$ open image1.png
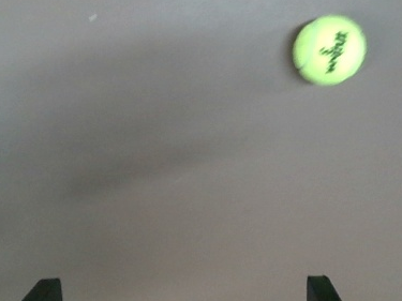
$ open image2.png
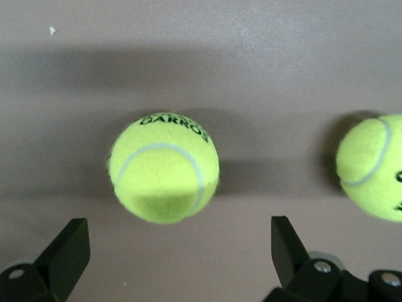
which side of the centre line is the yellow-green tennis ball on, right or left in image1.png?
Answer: right
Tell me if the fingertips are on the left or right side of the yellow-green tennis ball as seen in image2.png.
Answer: left
